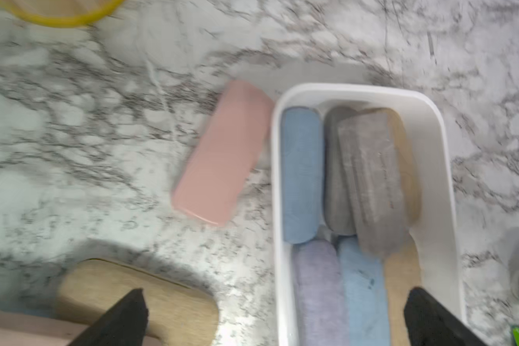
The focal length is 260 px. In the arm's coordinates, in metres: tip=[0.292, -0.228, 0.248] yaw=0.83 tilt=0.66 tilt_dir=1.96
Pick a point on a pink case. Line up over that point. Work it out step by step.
Pink case: pixel (221, 163)
Going straight down, the gripper lands at: (209, 224)
Error right in the image ~ 0.012 m
Error up in the image ~ 0.062 m
Image right, in the arm's axes = (cos(yaw), sin(yaw)) = (cos(0.83), sin(0.83)) = (0.675, 0.738)
Image up, in the arm's axes = (-sin(yaw), cos(yaw)) = (-0.738, 0.675)
Move = error right * image right + error up * image up = 0.012 * (0.675, 0.738) + 0.062 * (-0.738, 0.675) = (-0.038, 0.051) m
Target = tip + move = (0.292, -0.228) + (-0.038, 0.051) = (0.254, -0.177) m
Length of the move = sqrt((-0.038)**2 + 0.051**2) = 0.064 m
Lined up to begin with (within 0.02 m)? 0.064 >= 0.02, so no
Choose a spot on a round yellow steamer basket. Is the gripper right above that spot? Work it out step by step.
Round yellow steamer basket: pixel (67, 0)
Going straight down, the gripper lands at: (209, 224)
Error right in the image ~ -0.146 m
Error up in the image ~ 0.212 m
Image right, in the arm's axes = (cos(yaw), sin(yaw)) = (cos(0.83), sin(0.83)) = (0.675, 0.738)
Image up, in the arm's axes = (-sin(yaw), cos(yaw)) = (-0.738, 0.675)
Move = error right * image right + error up * image up = -0.146 * (0.675, 0.738) + 0.212 * (-0.738, 0.675) = (-0.255, 0.035) m
Target = tip + move = (0.292, -0.228) + (-0.255, 0.035) = (0.037, -0.193) m
Length of the move = sqrt((-0.255)**2 + 0.035**2) = 0.257 m
Lined up (within 0.02 m)? 0.257 >= 0.02, so no
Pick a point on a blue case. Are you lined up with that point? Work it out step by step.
Blue case: pixel (302, 132)
Going straight down, the gripper lands at: (209, 224)
Error right in the image ~ 0.105 m
Error up in the image ~ 0.099 m
Image right, in the arm's axes = (cos(yaw), sin(yaw)) = (cos(0.83), sin(0.83)) = (0.675, 0.738)
Image up, in the arm's axes = (-sin(yaw), cos(yaw)) = (-0.738, 0.675)
Move = error right * image right + error up * image up = 0.105 * (0.675, 0.738) + 0.099 * (-0.738, 0.675) = (-0.002, 0.144) m
Target = tip + move = (0.292, -0.228) + (-0.002, 0.144) = (0.290, -0.084) m
Length of the move = sqrt((-0.002)**2 + 0.144**2) = 0.144 m
Lined up (within 0.02 m)? 0.144 >= 0.02, so no
